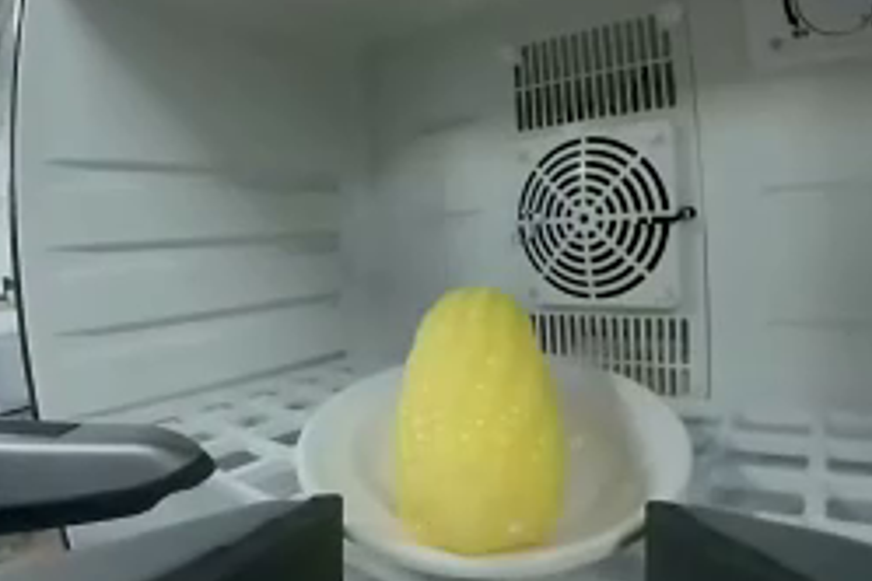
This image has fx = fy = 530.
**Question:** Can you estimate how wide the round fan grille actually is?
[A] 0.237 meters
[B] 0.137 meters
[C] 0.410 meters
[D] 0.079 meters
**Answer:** D

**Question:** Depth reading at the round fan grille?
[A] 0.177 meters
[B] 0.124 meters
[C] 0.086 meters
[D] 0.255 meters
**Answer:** D

